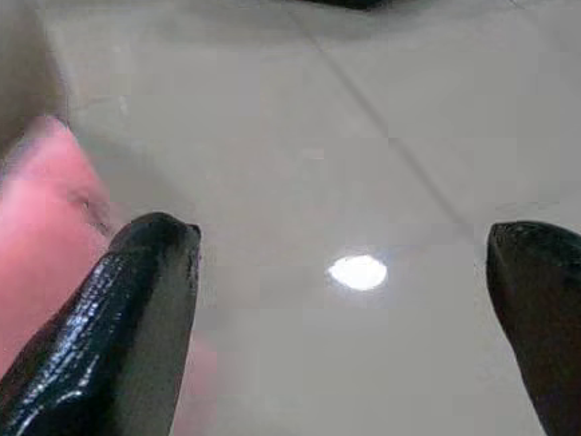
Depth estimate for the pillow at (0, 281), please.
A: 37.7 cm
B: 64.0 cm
A
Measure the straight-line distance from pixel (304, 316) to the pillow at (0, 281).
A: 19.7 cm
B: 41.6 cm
B
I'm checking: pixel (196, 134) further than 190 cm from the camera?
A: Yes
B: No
B
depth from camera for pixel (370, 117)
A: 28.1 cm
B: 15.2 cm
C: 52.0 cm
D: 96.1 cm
D
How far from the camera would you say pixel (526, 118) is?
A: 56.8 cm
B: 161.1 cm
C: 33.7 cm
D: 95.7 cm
D
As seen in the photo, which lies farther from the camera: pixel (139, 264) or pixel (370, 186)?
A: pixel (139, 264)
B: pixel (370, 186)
B
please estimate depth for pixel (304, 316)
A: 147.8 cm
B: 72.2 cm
B
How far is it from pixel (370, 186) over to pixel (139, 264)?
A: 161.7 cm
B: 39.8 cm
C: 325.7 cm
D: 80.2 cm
D
